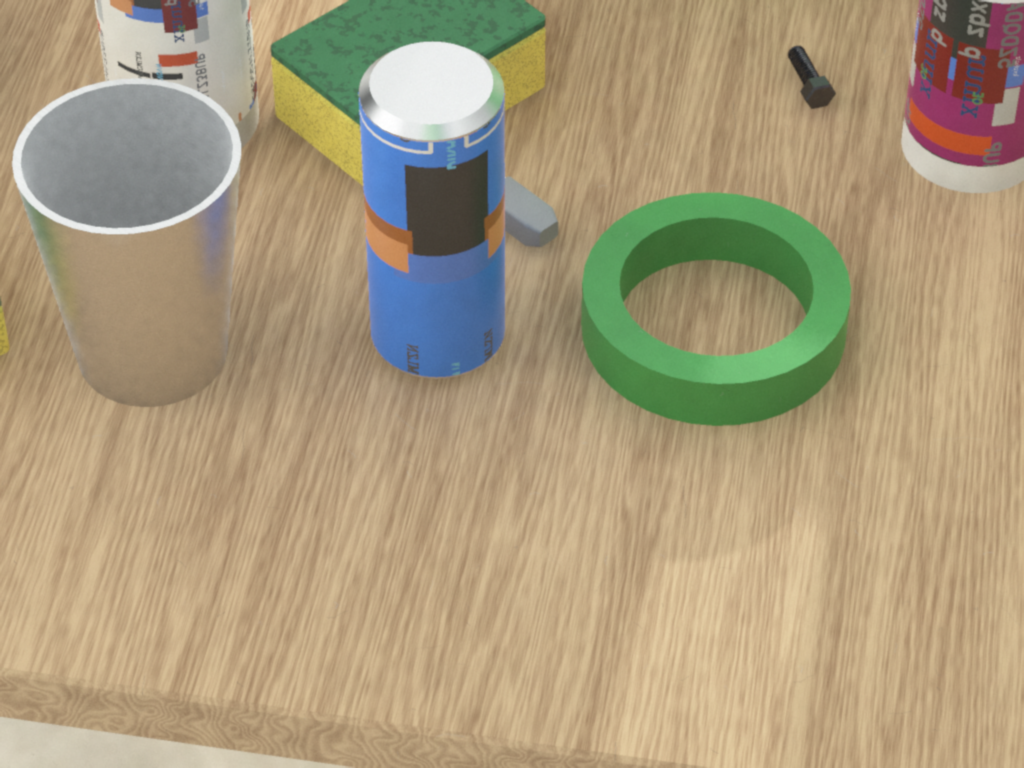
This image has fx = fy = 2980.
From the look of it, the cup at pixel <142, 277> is 42.9in from the camera.
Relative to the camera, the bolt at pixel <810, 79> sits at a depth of 49.8in.
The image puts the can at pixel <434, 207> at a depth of 43.0in.
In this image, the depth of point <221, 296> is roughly 44.5in.
